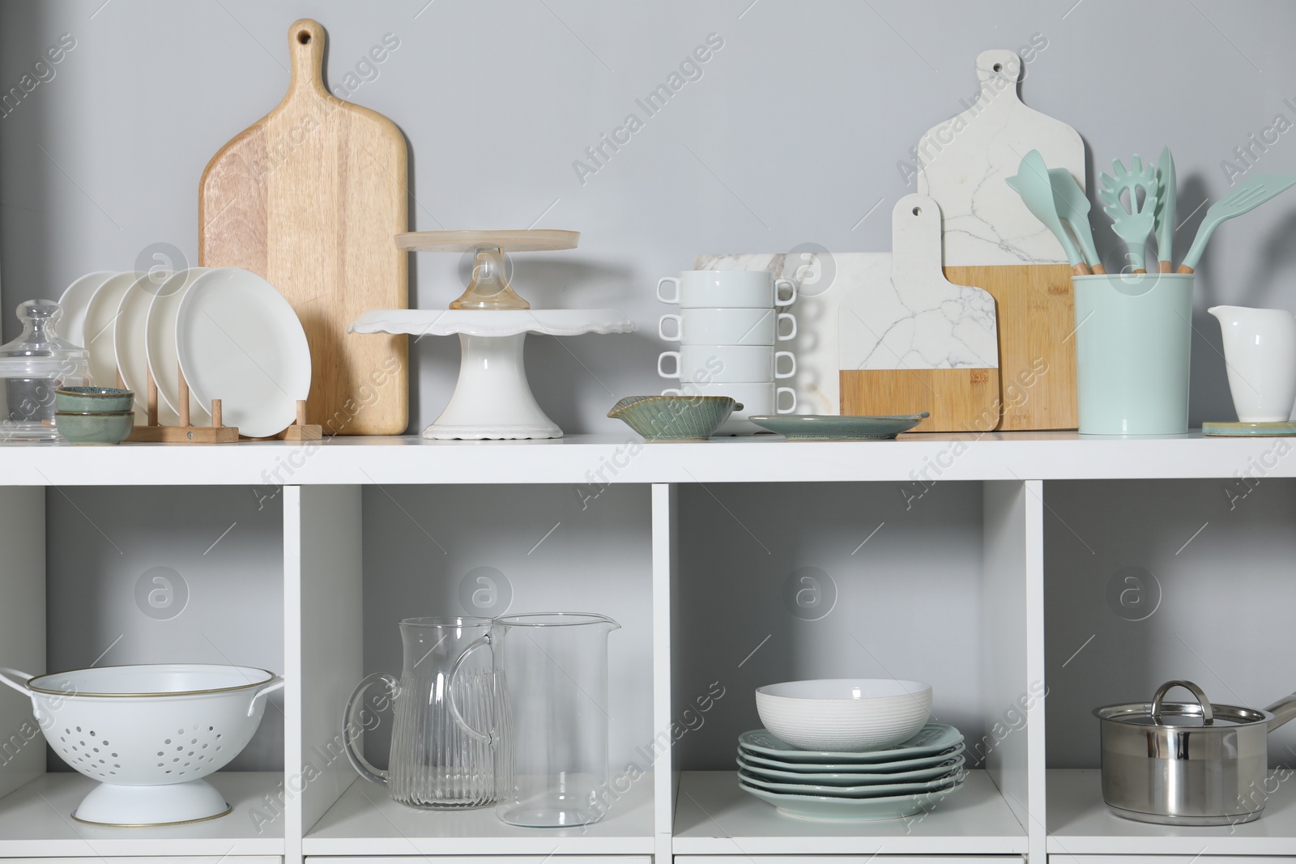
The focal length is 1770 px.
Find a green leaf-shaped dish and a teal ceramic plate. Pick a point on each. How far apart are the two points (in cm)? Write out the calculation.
Green leaf-shaped dish: at (837, 427), depth: about 169.1 cm
Teal ceramic plate: at (898, 751), depth: about 170.5 cm
Difference in the image plane: about 31.9 cm
Depth difference = 170.5 - 169.1 = 1.4 cm
Total distance = sqrt(difference in the image plane^2 + depth difference^2) = sqrt(31.9^2 + 1.4^2) = 31.9 cm
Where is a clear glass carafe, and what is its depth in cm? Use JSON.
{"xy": [550, 717], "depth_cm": 166.2}
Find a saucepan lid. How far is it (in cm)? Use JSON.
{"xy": [1183, 712], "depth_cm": 181.9}
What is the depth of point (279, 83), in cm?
198.7
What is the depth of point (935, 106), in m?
1.951
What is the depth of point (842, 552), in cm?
195.3
